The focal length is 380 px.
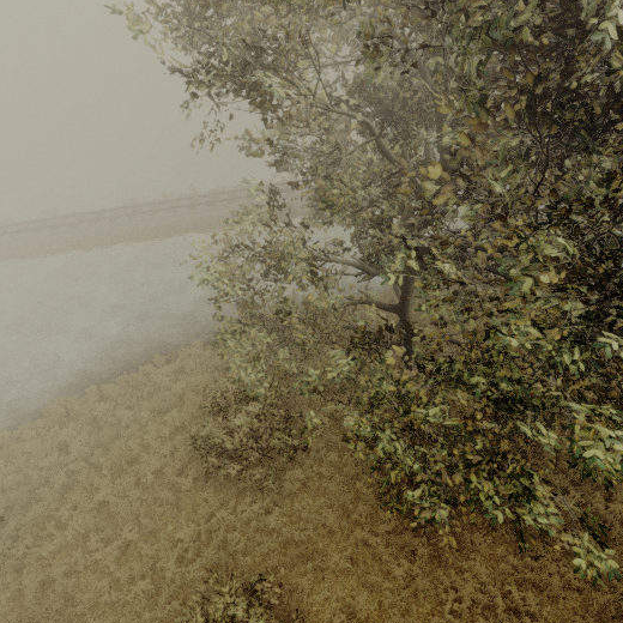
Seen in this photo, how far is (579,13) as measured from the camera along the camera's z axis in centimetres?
417

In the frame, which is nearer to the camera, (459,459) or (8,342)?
(459,459)

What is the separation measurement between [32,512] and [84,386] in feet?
18.2

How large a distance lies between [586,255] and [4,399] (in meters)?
19.4

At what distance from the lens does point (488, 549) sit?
8.96 meters

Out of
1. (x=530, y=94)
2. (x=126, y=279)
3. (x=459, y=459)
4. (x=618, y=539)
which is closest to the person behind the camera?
(x=530, y=94)

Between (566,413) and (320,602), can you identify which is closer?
(566,413)

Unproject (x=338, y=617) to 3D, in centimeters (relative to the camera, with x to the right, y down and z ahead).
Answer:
(59, 689, 828)

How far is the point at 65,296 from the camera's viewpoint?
21.2m

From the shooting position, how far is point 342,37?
10218mm

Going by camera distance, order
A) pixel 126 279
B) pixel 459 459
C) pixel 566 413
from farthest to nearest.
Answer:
pixel 126 279 > pixel 459 459 > pixel 566 413

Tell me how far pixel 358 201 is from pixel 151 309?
13.8 metres

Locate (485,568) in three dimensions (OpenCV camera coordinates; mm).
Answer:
(4138, 6148, 8997)

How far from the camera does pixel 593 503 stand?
9846 millimetres

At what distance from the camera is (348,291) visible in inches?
741

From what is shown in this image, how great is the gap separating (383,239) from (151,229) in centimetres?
2139

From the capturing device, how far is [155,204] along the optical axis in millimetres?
28729

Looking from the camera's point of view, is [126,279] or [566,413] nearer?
[566,413]

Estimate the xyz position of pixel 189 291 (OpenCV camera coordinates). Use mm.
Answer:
(-6516, -1001, 20233)

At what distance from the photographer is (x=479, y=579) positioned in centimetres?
883
